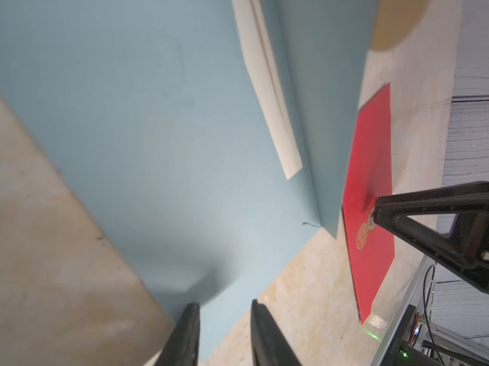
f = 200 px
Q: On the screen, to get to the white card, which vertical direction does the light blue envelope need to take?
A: up
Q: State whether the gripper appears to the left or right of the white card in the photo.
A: left
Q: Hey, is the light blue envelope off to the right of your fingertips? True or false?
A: false
